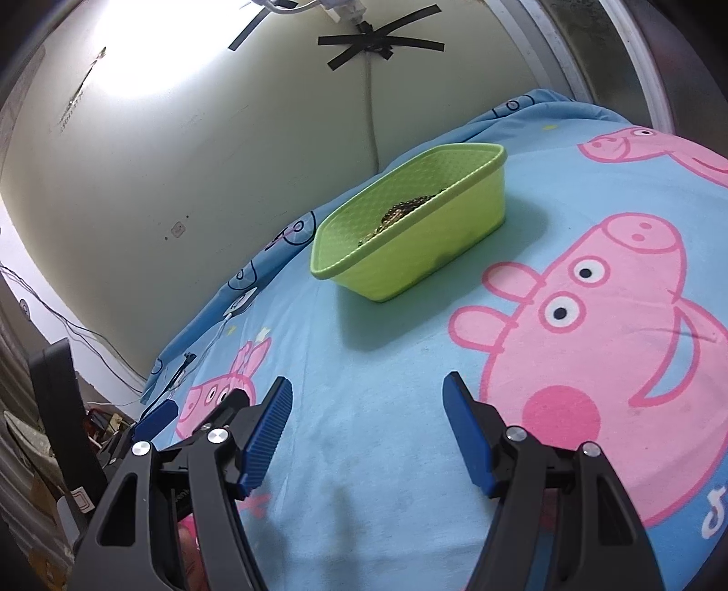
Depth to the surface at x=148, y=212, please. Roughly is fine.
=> approximately 41 cm
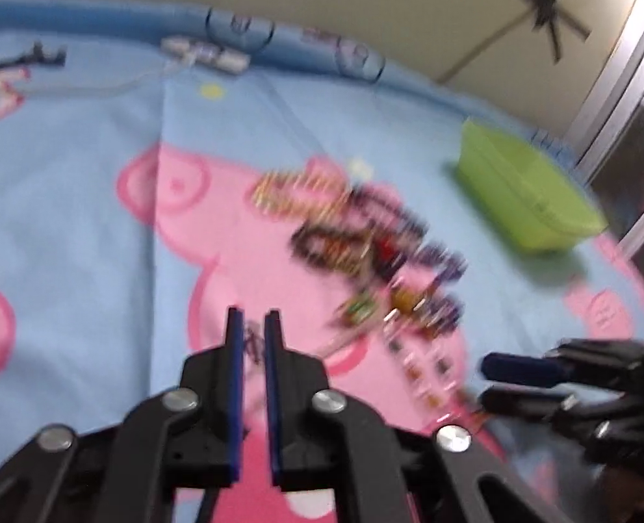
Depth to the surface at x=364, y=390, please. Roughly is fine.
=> approximately 20 cm
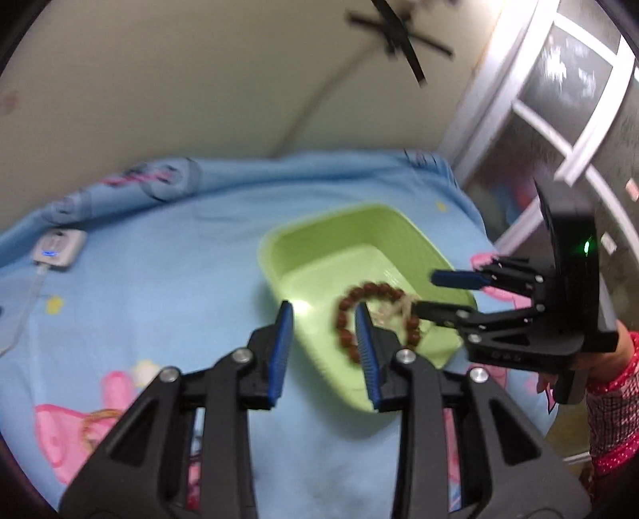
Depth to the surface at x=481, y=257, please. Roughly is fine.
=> approximately 35 cm
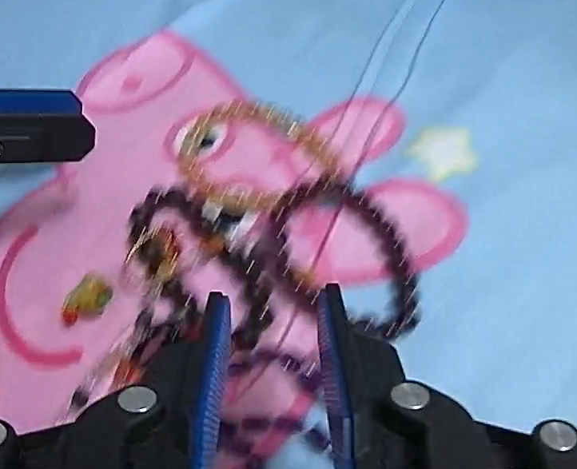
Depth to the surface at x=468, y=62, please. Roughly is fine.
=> approximately 21 cm
